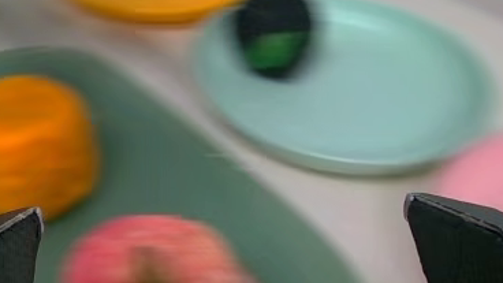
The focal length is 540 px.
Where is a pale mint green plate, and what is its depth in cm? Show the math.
Location: (390, 95)
Edges: (198, 84), (492, 84)
Size in the image = 492 − 198 = 294 px
Real size ≈ 18.5 cm
Depth = focal length × real size ÷ size in the image = 540 × 18.5 ÷ 294 = 34.0 cm
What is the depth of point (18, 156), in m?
0.23
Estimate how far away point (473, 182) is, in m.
0.29
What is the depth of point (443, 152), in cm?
30.2
